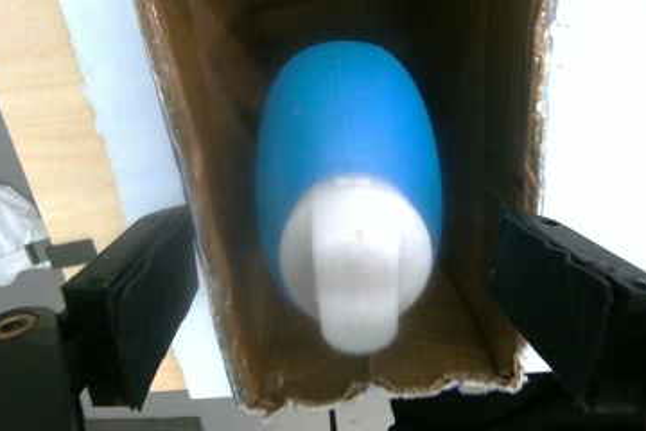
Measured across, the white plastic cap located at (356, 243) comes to 34 mm.
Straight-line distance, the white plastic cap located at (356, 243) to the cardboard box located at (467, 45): 97 mm.
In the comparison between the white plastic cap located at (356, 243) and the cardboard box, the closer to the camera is the white plastic cap.
